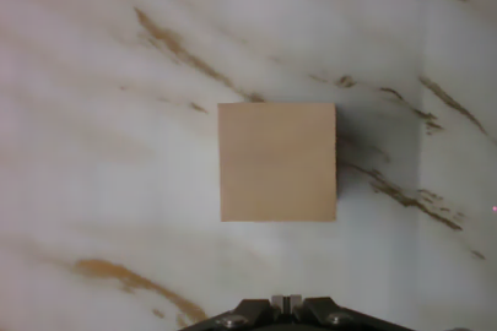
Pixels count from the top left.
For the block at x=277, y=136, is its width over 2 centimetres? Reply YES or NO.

YES.

